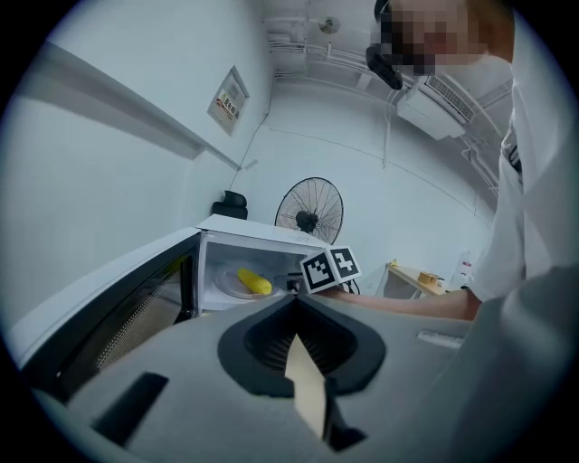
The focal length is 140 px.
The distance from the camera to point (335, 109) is 150.3 centimetres.
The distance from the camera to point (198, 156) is 95.9 centimetres.
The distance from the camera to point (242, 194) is 166.6 centimetres.
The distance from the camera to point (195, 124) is 69.9 centimetres.
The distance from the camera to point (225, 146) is 114.0 centimetres.
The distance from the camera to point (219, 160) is 118.4 centimetres.
